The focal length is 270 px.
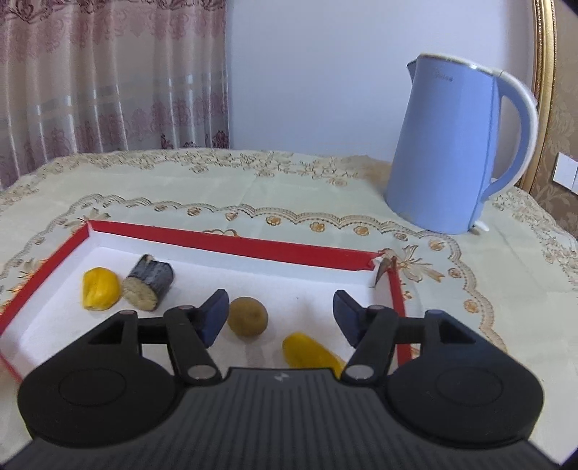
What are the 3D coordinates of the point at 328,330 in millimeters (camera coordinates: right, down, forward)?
(37, 78, 194)

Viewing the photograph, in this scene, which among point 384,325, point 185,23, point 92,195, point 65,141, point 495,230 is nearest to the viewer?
point 384,325

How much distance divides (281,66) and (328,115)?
0.297 metres

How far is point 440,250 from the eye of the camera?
288mm

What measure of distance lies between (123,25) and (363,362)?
1.117m

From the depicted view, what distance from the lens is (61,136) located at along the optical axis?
66.3 cm

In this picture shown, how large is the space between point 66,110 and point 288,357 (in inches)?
39.26

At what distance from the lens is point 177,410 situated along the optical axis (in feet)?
0.139

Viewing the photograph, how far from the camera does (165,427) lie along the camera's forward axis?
0.122 feet

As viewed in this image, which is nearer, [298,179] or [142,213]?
[142,213]

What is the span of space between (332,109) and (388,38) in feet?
1.239

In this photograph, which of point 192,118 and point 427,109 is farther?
point 192,118

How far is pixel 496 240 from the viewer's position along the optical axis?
305 mm

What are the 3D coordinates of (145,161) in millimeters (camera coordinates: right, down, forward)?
(-286, -144, 506)

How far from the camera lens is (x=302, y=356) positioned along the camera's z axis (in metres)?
0.150

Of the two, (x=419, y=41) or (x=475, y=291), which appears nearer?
(x=475, y=291)

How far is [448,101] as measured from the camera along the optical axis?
25.2 cm

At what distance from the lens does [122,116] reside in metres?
0.814

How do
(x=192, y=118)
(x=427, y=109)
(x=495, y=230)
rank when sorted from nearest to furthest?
(x=427, y=109), (x=495, y=230), (x=192, y=118)

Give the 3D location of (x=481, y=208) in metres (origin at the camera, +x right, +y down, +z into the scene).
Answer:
(0.284, -0.029, 0.303)

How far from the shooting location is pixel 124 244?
257 mm

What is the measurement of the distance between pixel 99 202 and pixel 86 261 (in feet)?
0.528

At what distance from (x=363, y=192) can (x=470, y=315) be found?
25.3 cm
